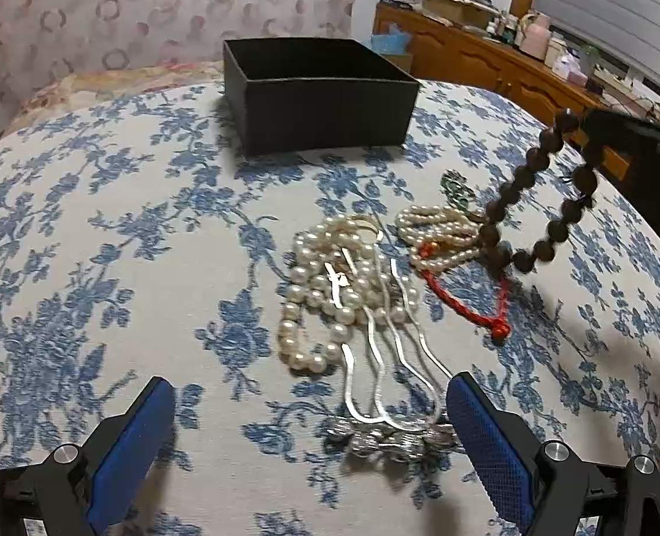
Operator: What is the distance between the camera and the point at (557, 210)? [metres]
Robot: Its depth is about 0.256m.
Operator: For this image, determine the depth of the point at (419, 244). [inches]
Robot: I'd estimate 7.5in.
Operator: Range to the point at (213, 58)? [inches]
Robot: Approximately 69.2in.
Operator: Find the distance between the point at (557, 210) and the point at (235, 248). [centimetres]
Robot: 25.6cm
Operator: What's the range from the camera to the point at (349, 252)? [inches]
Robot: About 6.7in from the camera.
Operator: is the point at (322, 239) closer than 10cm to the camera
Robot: No
